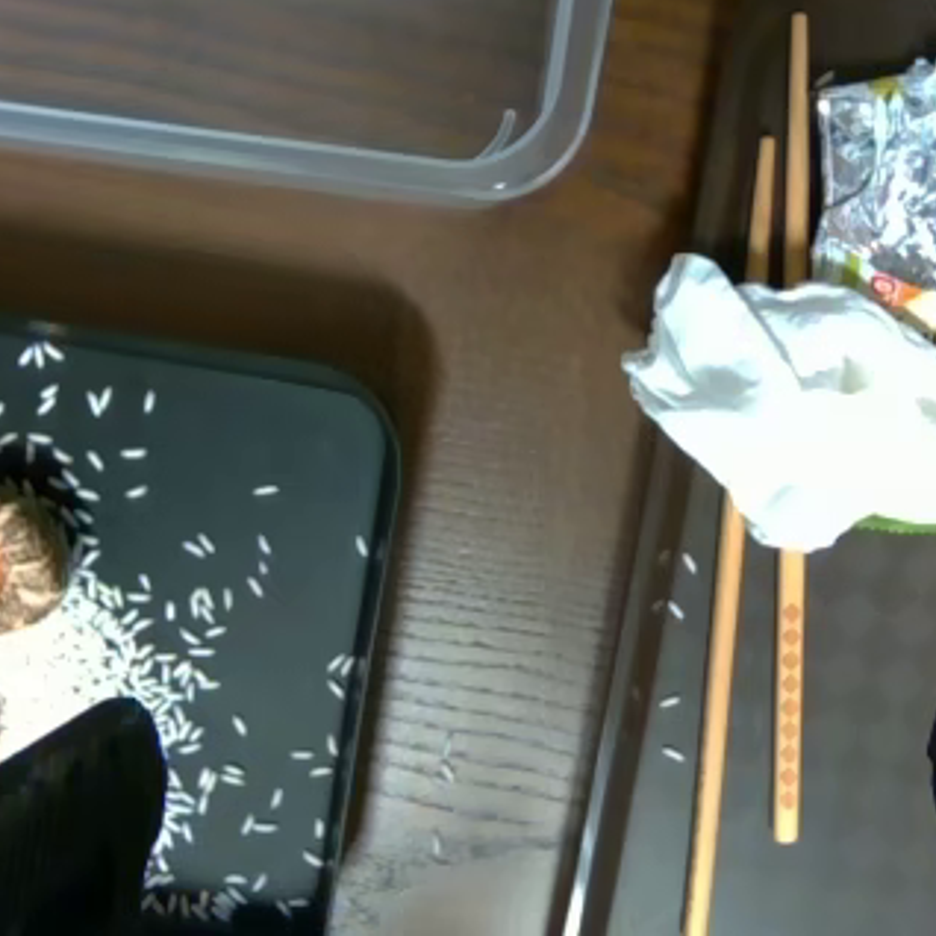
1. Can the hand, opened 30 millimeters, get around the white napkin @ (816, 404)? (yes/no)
No.
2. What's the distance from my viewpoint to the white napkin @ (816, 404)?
Approx. 24.4 centimeters.
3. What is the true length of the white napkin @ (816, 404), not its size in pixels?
Approx. 9.6 centimeters.
